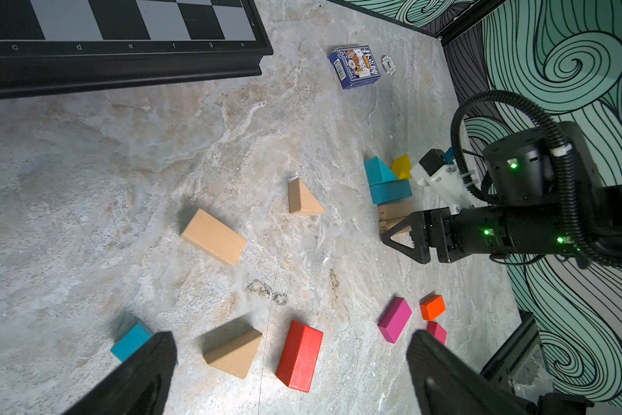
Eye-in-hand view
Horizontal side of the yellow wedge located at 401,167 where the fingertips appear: left
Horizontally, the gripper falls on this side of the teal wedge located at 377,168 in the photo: left
